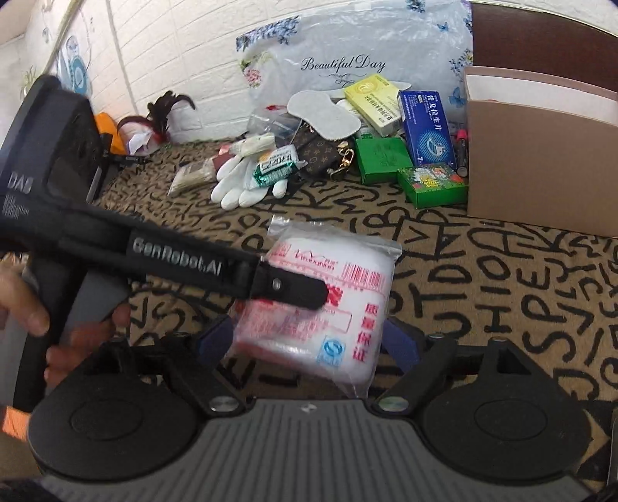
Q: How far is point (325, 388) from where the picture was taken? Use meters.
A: Maybe 0.15 meters.
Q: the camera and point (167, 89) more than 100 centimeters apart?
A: no
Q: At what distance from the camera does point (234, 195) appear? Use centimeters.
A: Close to 34 centimeters.
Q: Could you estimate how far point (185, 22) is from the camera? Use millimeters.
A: Roughly 512 millimeters.
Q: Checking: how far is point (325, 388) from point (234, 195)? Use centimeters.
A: 26 centimeters or so.
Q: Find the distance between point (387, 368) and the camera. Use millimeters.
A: Roughly 155 millimeters from the viewpoint.
